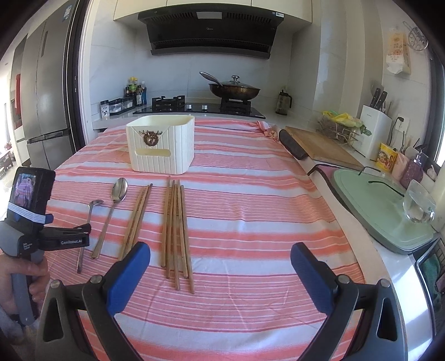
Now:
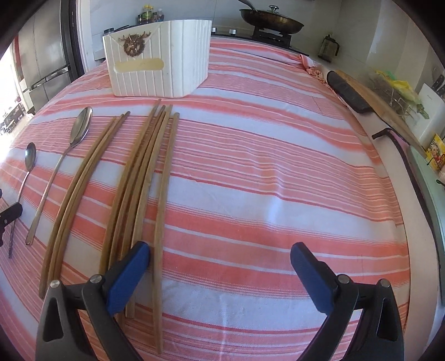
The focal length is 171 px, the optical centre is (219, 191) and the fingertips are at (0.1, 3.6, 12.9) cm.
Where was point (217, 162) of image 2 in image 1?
[210, 209]
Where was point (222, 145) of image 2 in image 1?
[211, 201]
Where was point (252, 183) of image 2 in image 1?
[229, 216]
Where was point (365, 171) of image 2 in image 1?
[300, 198]
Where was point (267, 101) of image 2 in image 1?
[234, 170]
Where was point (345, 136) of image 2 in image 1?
[286, 180]
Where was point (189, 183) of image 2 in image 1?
[198, 219]
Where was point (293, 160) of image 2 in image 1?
[251, 202]
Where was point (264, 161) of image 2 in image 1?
[234, 205]
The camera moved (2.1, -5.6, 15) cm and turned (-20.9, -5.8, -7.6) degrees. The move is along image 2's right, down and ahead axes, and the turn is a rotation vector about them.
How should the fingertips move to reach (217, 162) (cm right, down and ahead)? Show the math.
In image 1: (210, 209)
Lens distortion: small
Without the rotation = (210, 209) rotated by (20.9, 5.8, 7.6) degrees = (229, 145)
Disparity in y = 145 − 162 = -17 px
Pixels from centre = 145 − 191 = -46 px
Depth = (focal length × move down − pixels from centre × move ahead) ÷ disparity = (171 × (-5.6) − (-46) × 15) ÷ (-17) = (-957.6 − (-690)) ÷ (-17) = -267.6 ÷ (-17) = 15.7 cm
Right of the camera = (x − centre x) × depth ÷ focal length = (217 − 219) × 15.7 ÷ 171 = -0.2 cm
Down from the camera = (y − centre y) × depth ÷ focal length = (162 − 191) × 15.7 ÷ 171 = -2.7 cm
From the fingertips = (right, down, depth) − fingertips = (-0.2, -2.7, 15.7) − (0.1, 3.6, 12.9) = (-0.3, -6.3, 2.8) cm
Between the fingers? no
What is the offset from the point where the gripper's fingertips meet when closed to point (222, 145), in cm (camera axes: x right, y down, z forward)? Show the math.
In image 1: (211, 201)
Lens distortion: too large to triangulate
Depth by eye ≈ 17.1 cm
Right of the camera ≈ 0.3 cm
Down from the camera ≈ -4.8 cm
From the fingertips = (right, down, depth) − fingertips = (0.3, -4.8, 17.1) − (0.1, 3.6, 12.9) = (0.2, -8.4, 4.2) cm
Between the fingers? no
